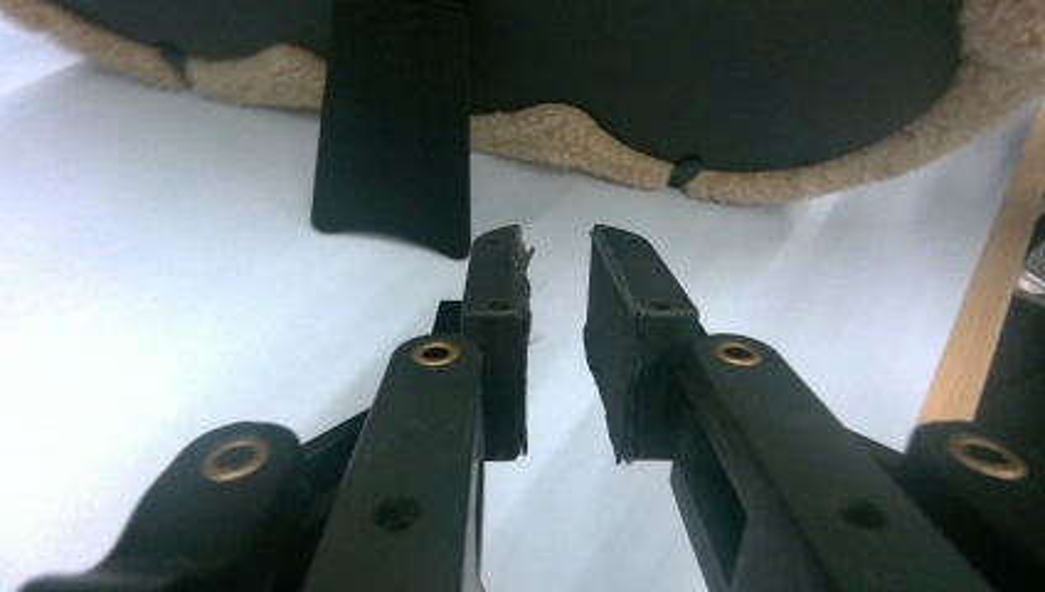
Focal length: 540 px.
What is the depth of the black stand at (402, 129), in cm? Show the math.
Real size ≈ 4.8 cm
Opposite edges: (321, 129), (469, 129)
Size in pixels = 469 − 321 = 148 px
Depth = focal length × real size ÷ size in pixels = 540 × 4.8 ÷ 148 = 17.5 cm
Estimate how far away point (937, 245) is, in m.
0.216
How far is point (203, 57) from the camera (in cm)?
20.5
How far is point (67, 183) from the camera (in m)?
0.174
